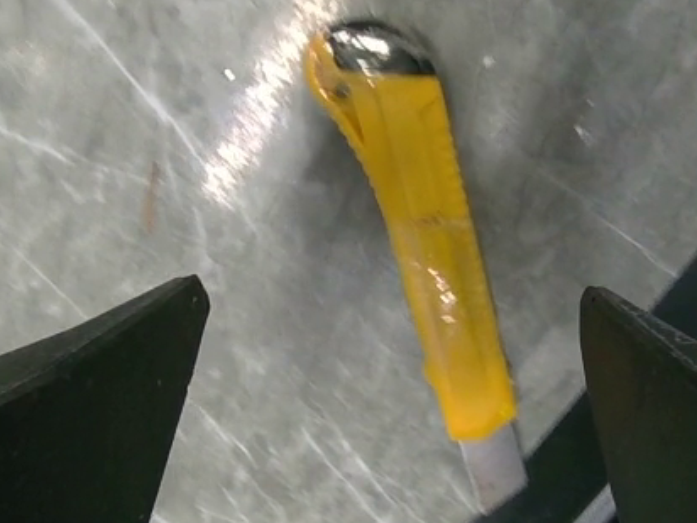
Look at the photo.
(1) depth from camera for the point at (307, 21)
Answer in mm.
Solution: That's 175 mm.
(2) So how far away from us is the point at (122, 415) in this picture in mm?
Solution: The camera is 116 mm from the point at (122, 415).
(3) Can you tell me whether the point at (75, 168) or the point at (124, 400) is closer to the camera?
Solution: The point at (124, 400) is nearer.
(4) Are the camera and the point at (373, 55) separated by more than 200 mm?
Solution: no
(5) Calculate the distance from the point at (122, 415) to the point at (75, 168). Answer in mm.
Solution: Roughly 108 mm.
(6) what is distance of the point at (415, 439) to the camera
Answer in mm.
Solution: Its depth is about 218 mm.
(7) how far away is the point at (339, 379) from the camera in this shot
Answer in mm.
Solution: Roughly 213 mm.
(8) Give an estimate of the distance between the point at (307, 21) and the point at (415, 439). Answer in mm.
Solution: Close to 133 mm.
